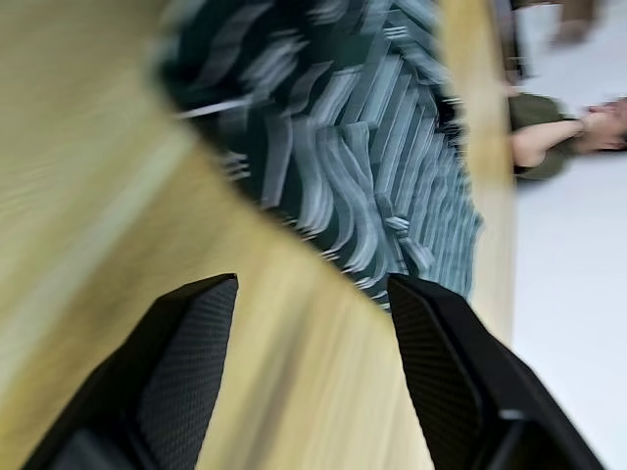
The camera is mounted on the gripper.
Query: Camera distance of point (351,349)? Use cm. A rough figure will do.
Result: Around 19 cm.
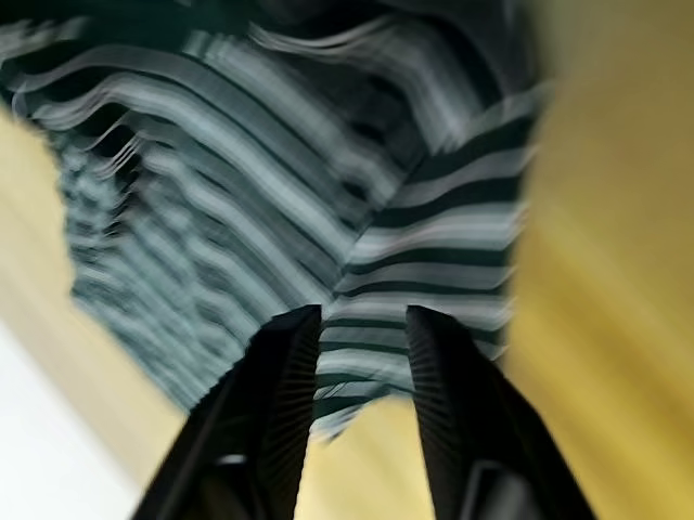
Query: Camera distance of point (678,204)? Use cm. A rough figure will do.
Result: Around 10 cm.
